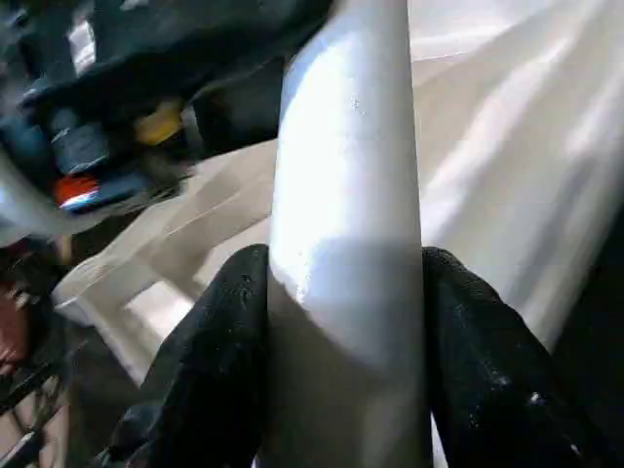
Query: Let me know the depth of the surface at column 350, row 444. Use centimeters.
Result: It's about 7 centimeters away.
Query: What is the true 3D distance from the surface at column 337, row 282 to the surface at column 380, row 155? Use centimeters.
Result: My estimate is 3 centimeters.
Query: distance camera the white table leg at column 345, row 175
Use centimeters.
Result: I'd estimate 9 centimeters.
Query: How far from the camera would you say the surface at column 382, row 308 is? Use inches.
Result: Somewhere near 3 inches.
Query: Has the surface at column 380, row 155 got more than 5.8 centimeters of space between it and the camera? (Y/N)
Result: Y
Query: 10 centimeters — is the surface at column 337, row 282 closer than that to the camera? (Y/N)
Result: Y
